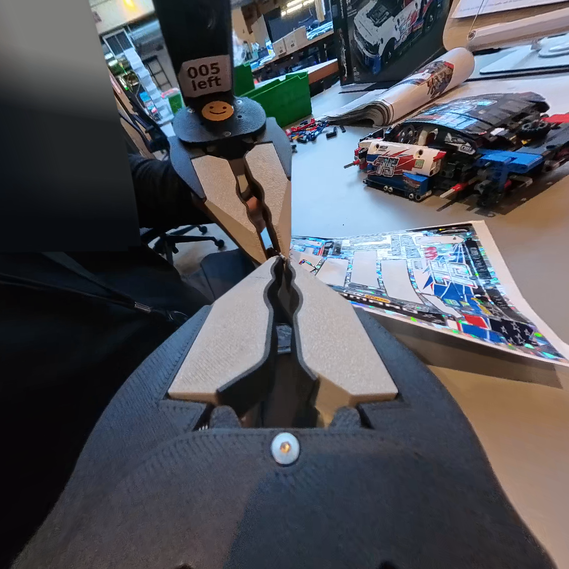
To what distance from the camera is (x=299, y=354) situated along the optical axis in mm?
75

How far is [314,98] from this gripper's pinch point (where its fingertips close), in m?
1.041

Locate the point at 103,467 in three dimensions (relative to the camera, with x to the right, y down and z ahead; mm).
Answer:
(-38, 38, 50)

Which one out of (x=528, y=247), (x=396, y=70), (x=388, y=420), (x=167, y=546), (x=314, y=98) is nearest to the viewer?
(x=167, y=546)

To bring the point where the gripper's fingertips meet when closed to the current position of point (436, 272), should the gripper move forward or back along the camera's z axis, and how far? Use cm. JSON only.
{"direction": "forward", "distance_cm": 4.0}

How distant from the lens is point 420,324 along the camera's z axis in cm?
15.2

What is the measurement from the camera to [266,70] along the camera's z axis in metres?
3.674

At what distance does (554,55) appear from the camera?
0.426 m

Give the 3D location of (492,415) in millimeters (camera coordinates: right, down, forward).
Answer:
(111, 70, 127)

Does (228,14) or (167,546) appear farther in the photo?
(228,14)

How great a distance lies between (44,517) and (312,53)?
4.068m

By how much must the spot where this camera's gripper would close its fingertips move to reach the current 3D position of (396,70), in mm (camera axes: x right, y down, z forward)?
(317, -589, 522)

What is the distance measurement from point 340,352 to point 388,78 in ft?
3.094

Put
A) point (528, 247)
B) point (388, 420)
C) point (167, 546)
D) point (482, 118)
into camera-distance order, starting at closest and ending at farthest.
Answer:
1. point (167, 546)
2. point (388, 420)
3. point (528, 247)
4. point (482, 118)

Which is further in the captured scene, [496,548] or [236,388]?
[236,388]

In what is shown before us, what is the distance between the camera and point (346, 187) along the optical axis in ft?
1.161

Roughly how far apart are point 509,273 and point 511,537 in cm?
19.2

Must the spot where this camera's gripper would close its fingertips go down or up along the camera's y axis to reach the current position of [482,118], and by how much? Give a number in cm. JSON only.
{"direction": "up", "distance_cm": 14.2}

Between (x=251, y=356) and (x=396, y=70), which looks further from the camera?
(x=396, y=70)

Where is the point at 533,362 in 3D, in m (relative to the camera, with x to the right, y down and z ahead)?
(0.143, 0.045, 0.137)

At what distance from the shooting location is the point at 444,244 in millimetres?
215

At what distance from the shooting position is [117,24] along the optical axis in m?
4.495

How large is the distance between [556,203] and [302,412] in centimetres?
28.1

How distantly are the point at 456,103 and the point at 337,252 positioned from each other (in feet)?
0.664

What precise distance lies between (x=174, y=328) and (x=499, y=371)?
0.859 feet

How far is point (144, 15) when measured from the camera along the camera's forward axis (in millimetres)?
4551

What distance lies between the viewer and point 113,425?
57 millimetres
